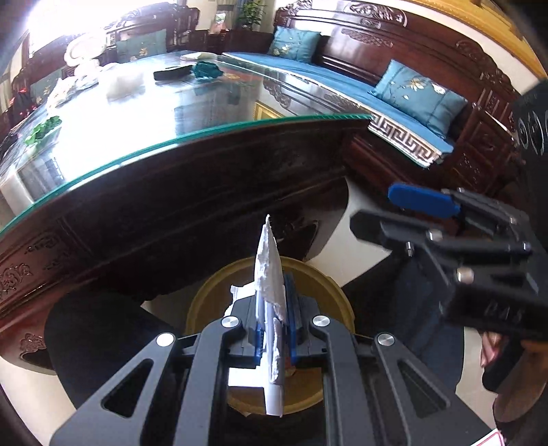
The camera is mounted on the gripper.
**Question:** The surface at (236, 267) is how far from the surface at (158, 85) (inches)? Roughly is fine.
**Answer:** 15 in.

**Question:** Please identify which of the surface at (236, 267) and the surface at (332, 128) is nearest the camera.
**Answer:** The surface at (332, 128).

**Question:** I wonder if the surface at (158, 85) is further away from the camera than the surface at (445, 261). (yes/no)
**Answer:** Yes.

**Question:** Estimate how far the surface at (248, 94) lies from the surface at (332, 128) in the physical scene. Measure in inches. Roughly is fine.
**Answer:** 5 in.

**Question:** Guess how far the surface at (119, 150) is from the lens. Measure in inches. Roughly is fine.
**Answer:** 6 in.

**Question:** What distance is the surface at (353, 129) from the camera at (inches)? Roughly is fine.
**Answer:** 13 in.

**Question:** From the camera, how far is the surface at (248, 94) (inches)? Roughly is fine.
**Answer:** 11 in.

